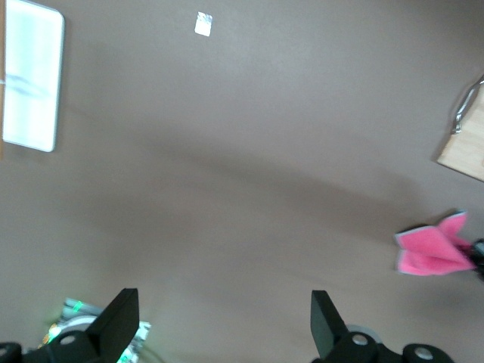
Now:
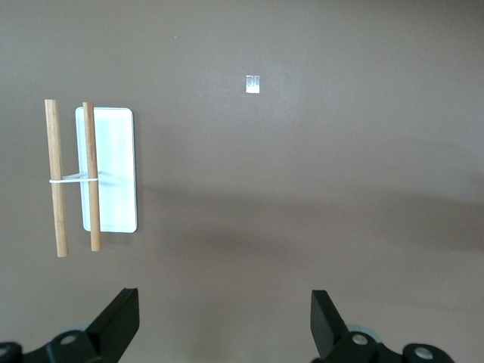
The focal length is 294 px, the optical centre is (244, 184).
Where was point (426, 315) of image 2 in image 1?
[318, 286]
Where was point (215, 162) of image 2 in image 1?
[148, 98]
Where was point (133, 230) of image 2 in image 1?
[49, 149]
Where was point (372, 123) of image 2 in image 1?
[314, 99]
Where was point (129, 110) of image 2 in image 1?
[61, 15]
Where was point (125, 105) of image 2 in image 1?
[56, 8]
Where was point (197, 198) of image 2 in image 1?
[124, 131]
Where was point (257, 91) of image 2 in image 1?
[207, 33]
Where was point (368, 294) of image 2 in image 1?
[272, 259]
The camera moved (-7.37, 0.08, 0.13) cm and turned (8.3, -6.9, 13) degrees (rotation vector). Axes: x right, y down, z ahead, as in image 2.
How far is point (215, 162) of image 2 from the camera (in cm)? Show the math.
In image 1: (148, 98)
Lens distortion: small
With the camera's turn undone = (148, 98) rotated by (-8.3, 6.9, -13) degrees = (177, 163)
Shift in x = 177 - 215 = -38 px
Pixels from centre = 177 - 244 = -67 px
Depth = (focal length * move right - pixels from centre * move ahead) / shift = (294 * (-7.37) - (-67) * 0.13) / (-38) = (-2166.78 - (-8.71)) / (-38) = -2158.07 / (-38) = 56.8 cm
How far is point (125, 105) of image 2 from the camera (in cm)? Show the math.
In image 1: (56, 8)
Lens distortion: small
With the camera's turn undone = (56, 8) rotated by (-8.3, 6.9, -13) degrees = (86, 107)
Shift in x = 86 - 125 = -39 px
Pixels from centre = 86 - 244 = -158 px
Depth = (focal length * move right - pixels from centre * move ahead) / shift = (294 * (-7.37) - (-158) * 0.13) / (-39) = (-2166.78 - (-20.54)) / (-39) = -2146.24 / (-39) = 55.0 cm
